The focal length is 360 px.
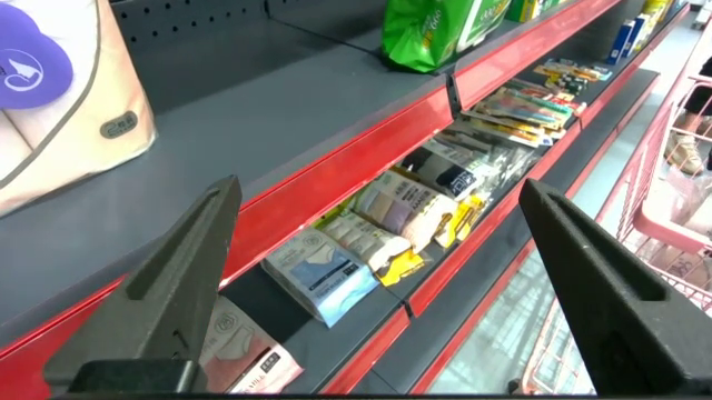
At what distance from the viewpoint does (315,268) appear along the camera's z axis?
671 millimetres

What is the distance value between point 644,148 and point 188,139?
2.857ft

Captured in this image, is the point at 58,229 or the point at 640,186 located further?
the point at 640,186

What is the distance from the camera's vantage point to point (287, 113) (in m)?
0.319

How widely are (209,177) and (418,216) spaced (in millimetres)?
530

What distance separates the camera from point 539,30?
1.593 feet

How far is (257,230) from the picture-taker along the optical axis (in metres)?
0.253

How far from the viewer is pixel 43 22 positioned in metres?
0.202

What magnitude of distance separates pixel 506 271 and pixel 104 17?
1194 millimetres

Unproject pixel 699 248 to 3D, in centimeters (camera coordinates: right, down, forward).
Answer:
(46.1, 5.7, 48.2)

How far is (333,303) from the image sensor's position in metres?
0.624

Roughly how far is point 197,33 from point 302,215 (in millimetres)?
346

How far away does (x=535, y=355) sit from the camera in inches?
41.43

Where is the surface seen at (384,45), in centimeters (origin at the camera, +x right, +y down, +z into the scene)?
(3.2, -17.0, 38.2)

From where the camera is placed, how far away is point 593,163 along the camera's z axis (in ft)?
4.992

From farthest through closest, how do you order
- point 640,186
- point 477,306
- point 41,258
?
point 477,306 > point 640,186 > point 41,258

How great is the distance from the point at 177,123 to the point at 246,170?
10.5cm

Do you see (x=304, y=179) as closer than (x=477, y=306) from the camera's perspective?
Yes

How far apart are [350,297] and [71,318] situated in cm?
48.5

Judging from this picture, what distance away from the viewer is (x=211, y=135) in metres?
0.300

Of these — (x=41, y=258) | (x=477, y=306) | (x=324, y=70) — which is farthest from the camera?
(x=477, y=306)

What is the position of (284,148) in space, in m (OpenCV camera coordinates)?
(-0.054, -0.044, 0.279)

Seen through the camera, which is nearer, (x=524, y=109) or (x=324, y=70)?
(x=324, y=70)
